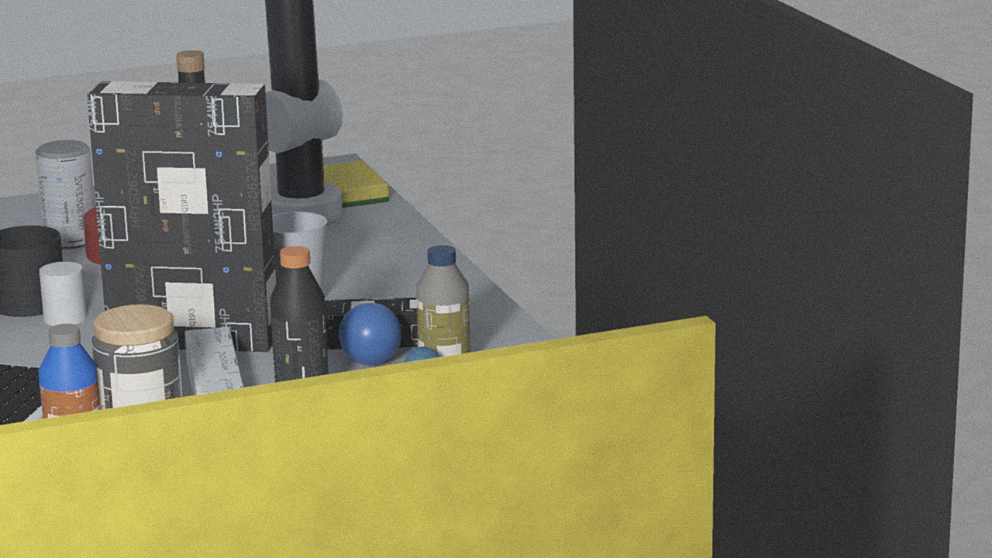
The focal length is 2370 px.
Q1. Of the can @ (x=65, y=188) and the ball @ (x=370, y=333), which has the smaller depth?
A1. ball

Q2. Report the depth value at the cylinder @ (x=63, y=293). Give it in m.
A2. 2.64

Q3. How far does the spot at (x=358, y=214) lie from the point of view of this shot? Give it in m.
A3. 3.00

Q4. How far is the box @ (x=186, y=204) from me, looking through this camera? Give it in m.
A4. 2.52

Q5. From this vantage point, how far off is the spot at (x=8, y=368)? Give it in m.
A5. 2.50

